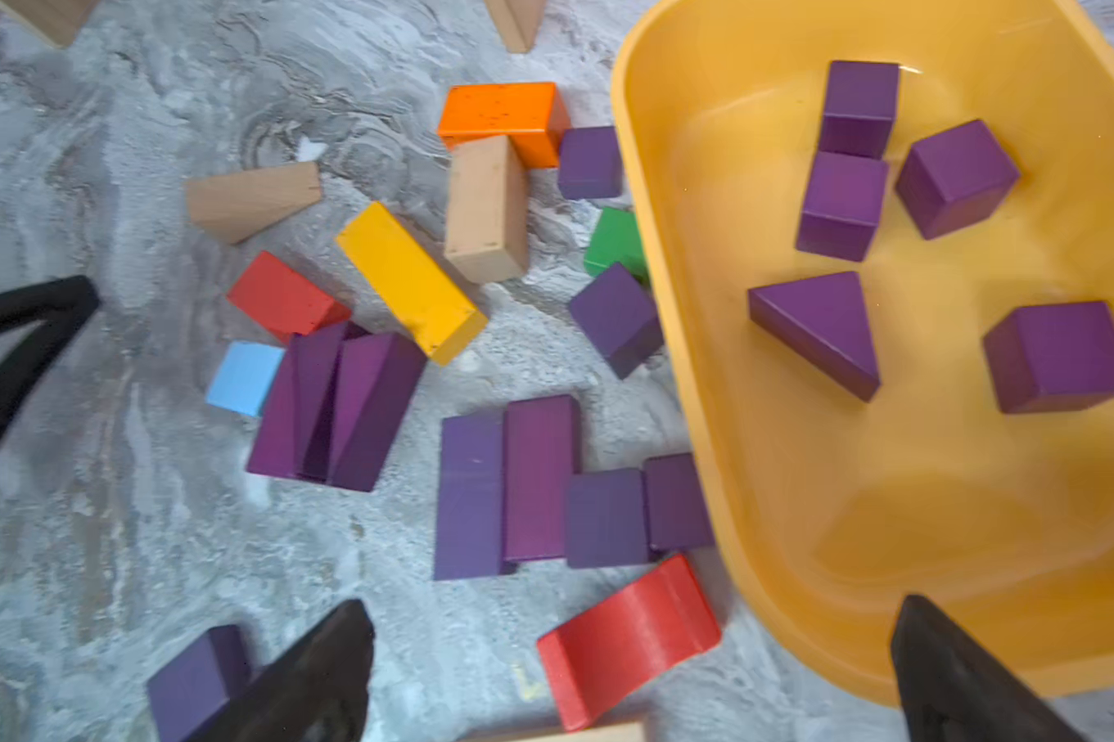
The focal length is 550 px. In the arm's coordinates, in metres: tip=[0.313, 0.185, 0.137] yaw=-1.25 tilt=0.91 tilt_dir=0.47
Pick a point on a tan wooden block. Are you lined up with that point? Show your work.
Tan wooden block: at (484, 241)
Spot straight below the gripper: (680, 612)
Error right in the image ≈ -0.084 m
Error up in the image ≈ 0.138 m
Image right, in the arm's axes = (cos(yaw), sin(yaw)) = (cos(-1.25), sin(-1.25)) = (0.315, -0.949)
Image up, in the arm's axes = (-sin(yaw), cos(yaw)) = (0.949, 0.315)
Move = error right × image right + error up × image up = -0.084 × (0.315, -0.949) + 0.138 × (0.949, 0.315) = (0.105, 0.123) m
Goal = tip + move = (0.313, 0.185) + (0.105, 0.123) = (0.418, 0.308) m
Length of the move = √(0.105² + 0.123²) = 0.162 m
Lined up (within 0.02 m)? 0.162 ≥ 0.02, so no
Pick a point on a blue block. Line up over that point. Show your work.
Blue block: at (249, 368)
Spot straight below the gripper: (680, 612)
Error right in the image ≈ -0.191 m
Error up in the image ≈ 0.089 m
Image right, in the arm's axes = (cos(yaw), sin(yaw)) = (cos(-1.25), sin(-1.25)) = (0.315, -0.949)
Image up, in the arm's axes = (-sin(yaw), cos(yaw)) = (0.949, 0.315)
Move = error right × image right + error up × image up = -0.191 × (0.315, -0.949) + 0.089 × (0.949, 0.315) = (0.024, 0.209) m
Goal = tip + move = (0.313, 0.185) + (0.024, 0.209) = (0.337, 0.394) m
Length of the move = √(0.024² + 0.209²) = 0.210 m
Lined up before the move (within 0.02 m)? 0.210 ≥ 0.02, so no
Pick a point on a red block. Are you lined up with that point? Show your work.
Red block: at (620, 644)
Spot straight below the gripper: (680, 612)
Error right in the image ≈ -0.023 m
Error up in the image ≈ -0.009 m
Image right, in the arm's axes = (cos(yaw), sin(yaw)) = (cos(-1.25), sin(-1.25)) = (0.315, -0.949)
Image up, in the arm's axes = (-sin(yaw), cos(yaw)) = (0.949, 0.315)
Move = error right × image right + error up × image up = -0.023 × (0.315, -0.949) + (-0.009) × (0.949, 0.315) = (-0.016, 0.019) m
Goal = tip + move = (0.313, 0.185) + (-0.016, 0.019) = (0.297, 0.204) m
Length of the move = √((-0.016)² + 0.019²) = 0.025 m
Lined up (within 0.02 m)? 0.025 ≥ 0.02, so no
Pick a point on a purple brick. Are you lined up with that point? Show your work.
Purple brick: at (1057, 351)
Spot straight below the gripper: (680, 612)
Error right in the image ≈ 0.128 m
Error up in the image ≈ 0.075 m
Image right, in the arm's axes = (cos(yaw), sin(yaw)) = (cos(-1.25), sin(-1.25)) = (0.315, -0.949)
Image up, in the arm's axes = (-sin(yaw), cos(yaw)) = (0.949, 0.315)
Move = error right × image right + error up × image up = 0.128 × (0.315, -0.949) + 0.075 × (0.949, 0.315) = (0.111, -0.098) m
Goal = tip + move = (0.313, 0.185) + (0.111, -0.098) = (0.424, 0.087) m
Length of the move = √(0.111² + (-0.098)²) = 0.148 m
Lined up (within 0.02 m)? 0.148 ≥ 0.02, so no
